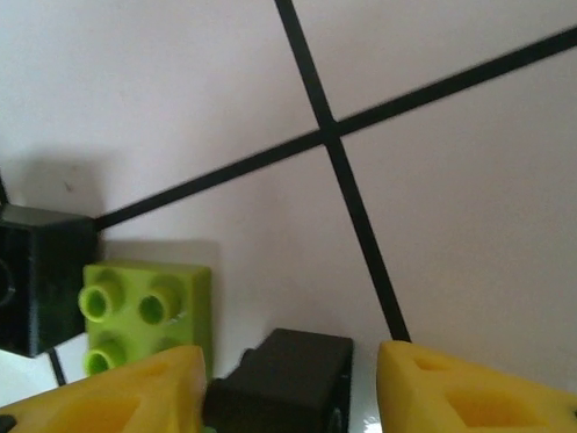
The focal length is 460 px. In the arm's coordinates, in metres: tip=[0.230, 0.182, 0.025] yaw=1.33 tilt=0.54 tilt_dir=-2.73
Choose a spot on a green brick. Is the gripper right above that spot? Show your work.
Green brick: pixel (144, 310)
Spot straight below the gripper: (289, 369)
Error right in the image ~ -0.038 m
Error up in the image ~ 0.008 m
Image right, in the arm's axes = (cos(yaw), sin(yaw)) = (cos(1.33), sin(1.33)) = (0.238, 0.971)
Image up, in the arm's axes = (-sin(yaw), cos(yaw)) = (-0.971, 0.238)
Move = error right * image right + error up * image up = -0.038 * (0.238, 0.971) + 0.008 * (-0.971, 0.238) = (-0.017, -0.035) m
Target = tip + move = (0.230, 0.182) + (-0.017, -0.035) = (0.213, 0.147) m
Distance to move = sqrt((-0.017)**2 + (-0.035)**2) = 0.039 m
Lined up (within 0.02 m)? 0.039 >= 0.02, so no
